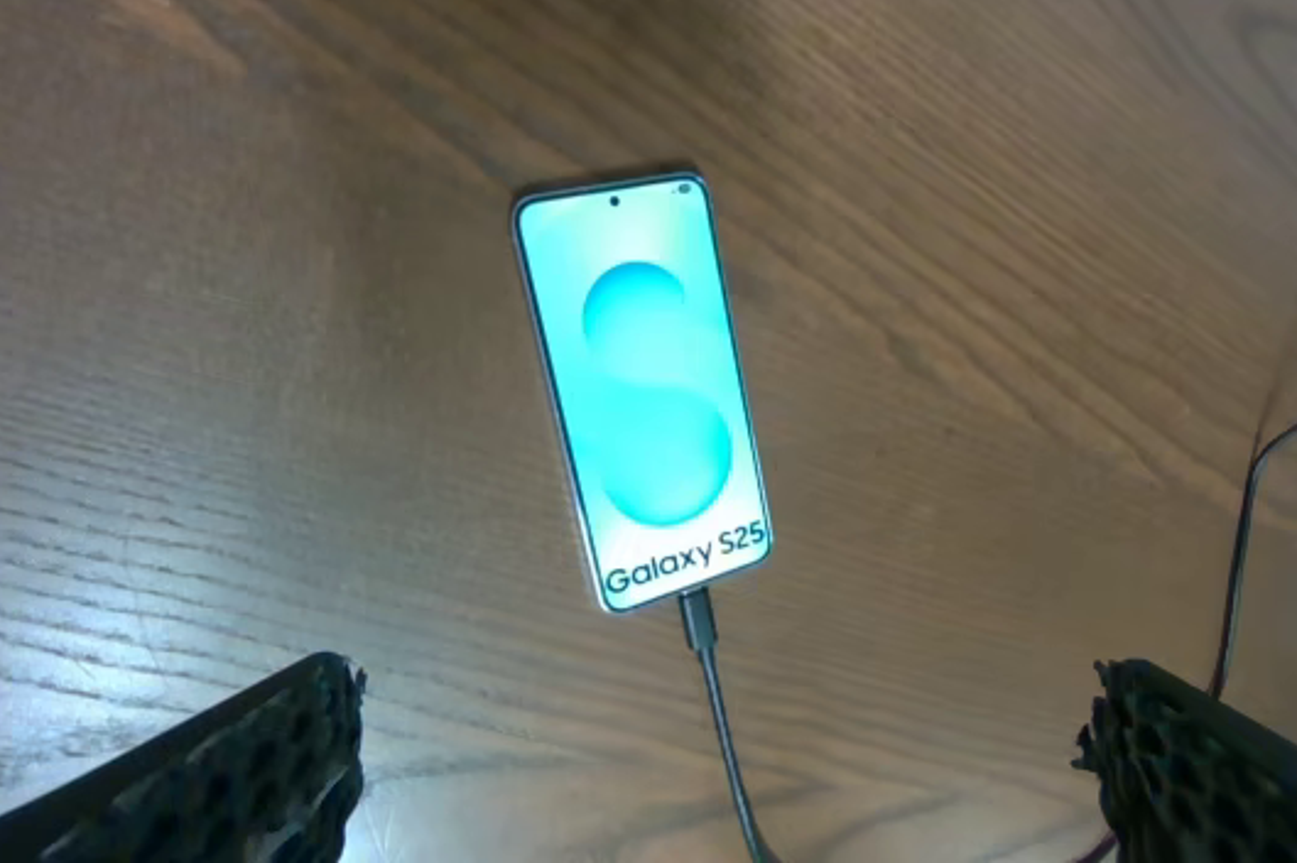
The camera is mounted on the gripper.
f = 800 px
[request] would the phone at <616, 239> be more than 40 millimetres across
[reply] Yes
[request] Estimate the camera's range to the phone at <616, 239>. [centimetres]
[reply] The camera is 27 centimetres from the phone at <616, 239>.
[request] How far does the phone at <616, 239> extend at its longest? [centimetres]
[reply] Maybe 15 centimetres.
